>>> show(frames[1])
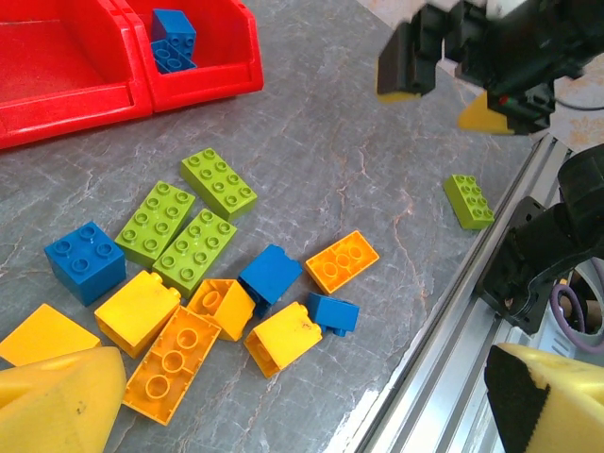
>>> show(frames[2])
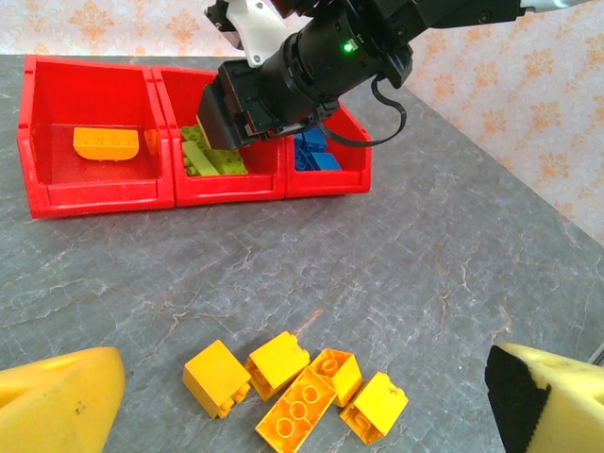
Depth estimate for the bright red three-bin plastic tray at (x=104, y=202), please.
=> 34.1 cm
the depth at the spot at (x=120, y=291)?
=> 32.0 cm
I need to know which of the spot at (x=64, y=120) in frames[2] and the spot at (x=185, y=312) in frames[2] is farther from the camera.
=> the spot at (x=64, y=120) in frames[2]
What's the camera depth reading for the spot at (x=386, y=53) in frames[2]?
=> 24.6 cm
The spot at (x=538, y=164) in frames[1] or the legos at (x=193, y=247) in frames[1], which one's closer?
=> the legos at (x=193, y=247) in frames[1]
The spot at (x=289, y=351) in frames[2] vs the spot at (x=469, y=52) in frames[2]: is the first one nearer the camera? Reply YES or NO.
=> YES
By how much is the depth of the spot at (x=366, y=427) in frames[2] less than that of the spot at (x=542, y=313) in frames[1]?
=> 8.7 cm
